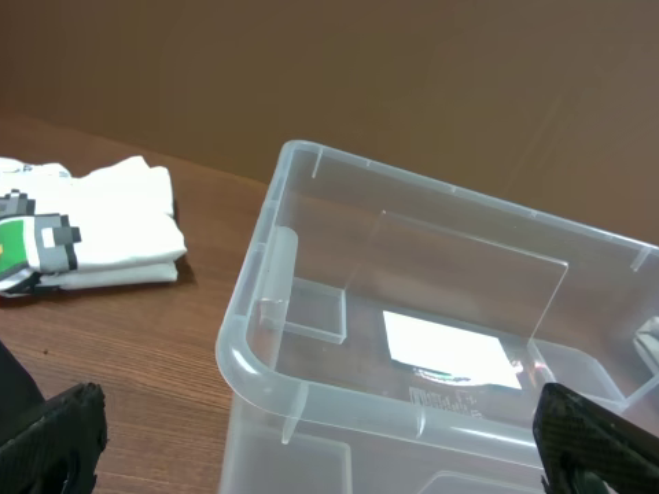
Determine whether point (553, 441) is located at a distance greater than 4.8 cm from the camera. True or false?
True.
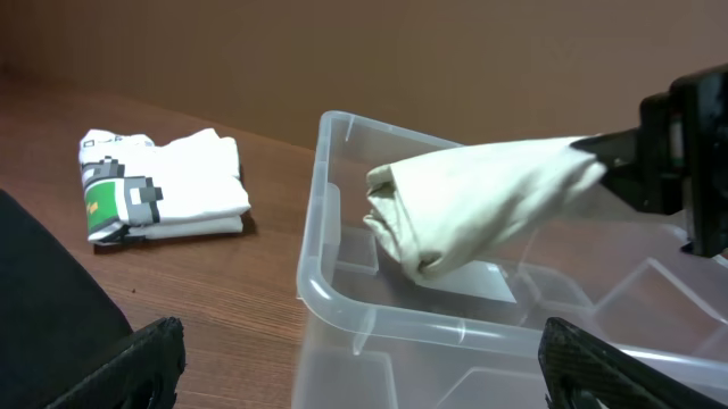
Determine whether point (71, 275) is located at a distance greater than 47 cm from the camera. True or false?
False.
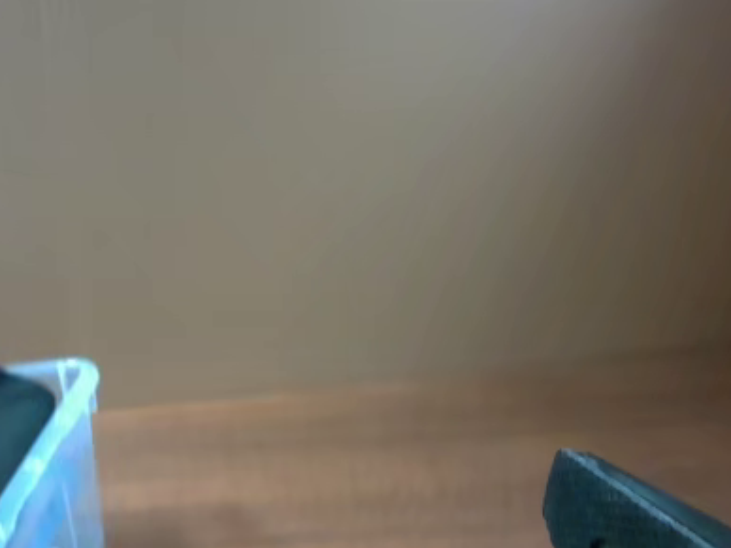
Determine whether point (617, 460) is located at a distance greater than 30 cm from the camera. True or false?
True.
